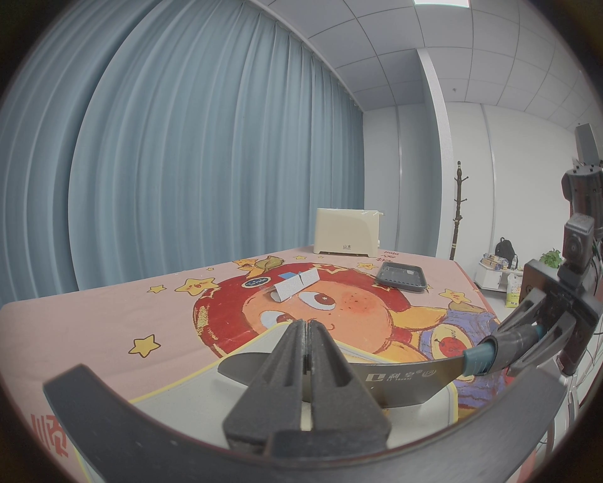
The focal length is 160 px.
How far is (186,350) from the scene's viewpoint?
0.126 metres

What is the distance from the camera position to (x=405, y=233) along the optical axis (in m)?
2.363

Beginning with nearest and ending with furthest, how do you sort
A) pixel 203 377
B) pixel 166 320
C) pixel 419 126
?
pixel 203 377
pixel 166 320
pixel 419 126

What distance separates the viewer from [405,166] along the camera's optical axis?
2.189 metres

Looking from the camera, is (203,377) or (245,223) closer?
(203,377)

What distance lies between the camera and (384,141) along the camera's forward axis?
90.85 inches

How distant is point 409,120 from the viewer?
1.971 meters

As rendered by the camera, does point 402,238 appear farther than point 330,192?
Yes

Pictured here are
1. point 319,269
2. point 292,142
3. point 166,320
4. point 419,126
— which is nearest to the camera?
point 166,320

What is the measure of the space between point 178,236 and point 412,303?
0.931 metres

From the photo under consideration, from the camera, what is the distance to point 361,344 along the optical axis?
15.4 cm

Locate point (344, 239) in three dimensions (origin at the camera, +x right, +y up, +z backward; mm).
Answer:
(146, 6, -539)

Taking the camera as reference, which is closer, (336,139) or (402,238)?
(336,139)

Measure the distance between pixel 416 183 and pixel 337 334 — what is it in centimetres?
282.3

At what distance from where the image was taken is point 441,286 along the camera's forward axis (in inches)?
11.17

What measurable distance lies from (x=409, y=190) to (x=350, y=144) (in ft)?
3.836

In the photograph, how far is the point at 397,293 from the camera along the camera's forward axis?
27.0cm

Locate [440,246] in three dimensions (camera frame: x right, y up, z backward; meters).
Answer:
(1.621, -0.056, -1.532)

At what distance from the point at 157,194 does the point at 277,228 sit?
0.833 m

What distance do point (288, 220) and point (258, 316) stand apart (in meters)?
1.163

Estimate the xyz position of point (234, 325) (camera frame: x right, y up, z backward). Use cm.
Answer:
(-8.1, -10.3, -17.9)

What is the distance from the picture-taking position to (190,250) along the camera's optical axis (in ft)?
2.485

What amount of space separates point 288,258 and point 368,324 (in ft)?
1.129
